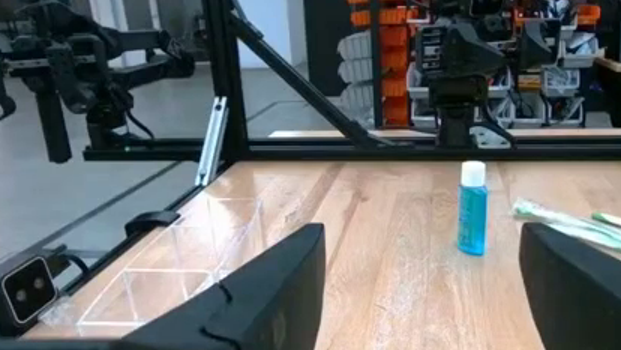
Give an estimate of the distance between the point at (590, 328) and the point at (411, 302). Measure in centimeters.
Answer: 34.7 cm.
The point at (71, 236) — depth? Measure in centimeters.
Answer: 260.2 cm.
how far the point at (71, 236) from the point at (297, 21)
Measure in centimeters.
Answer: 292.7 cm.
